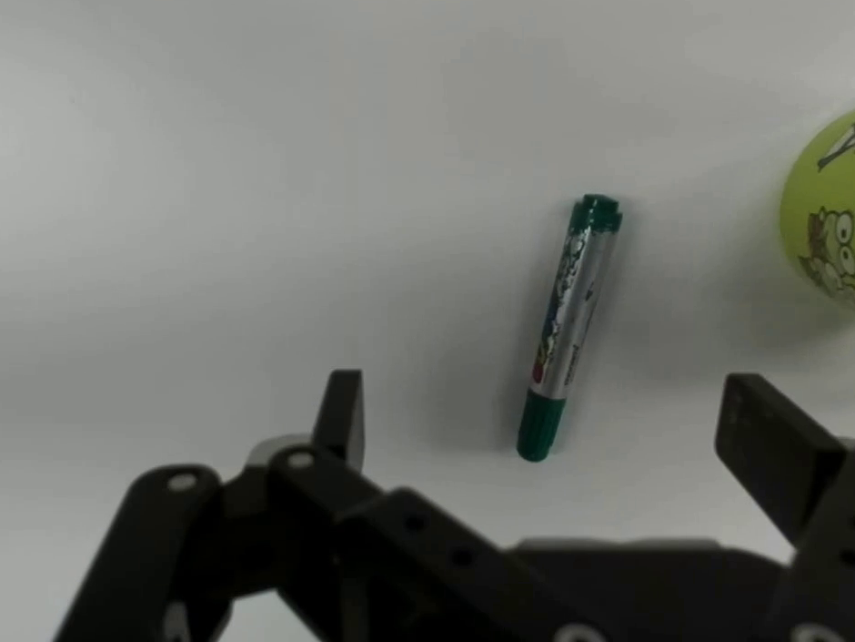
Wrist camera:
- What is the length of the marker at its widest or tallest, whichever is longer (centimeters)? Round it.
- About 12 cm.
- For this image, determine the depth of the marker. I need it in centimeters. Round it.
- About 27 cm.
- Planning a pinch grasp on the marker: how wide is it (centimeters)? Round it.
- About 2 cm.
